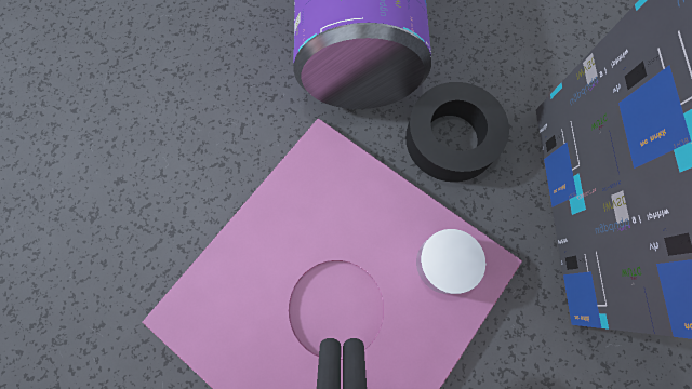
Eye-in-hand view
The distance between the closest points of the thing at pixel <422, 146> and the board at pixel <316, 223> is 1.3 centimeters.
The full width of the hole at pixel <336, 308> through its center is 5.1 centimeters.
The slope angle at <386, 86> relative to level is 90 deg.
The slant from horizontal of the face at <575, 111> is 90 deg.
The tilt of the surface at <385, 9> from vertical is 73 deg.
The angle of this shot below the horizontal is 74 deg.
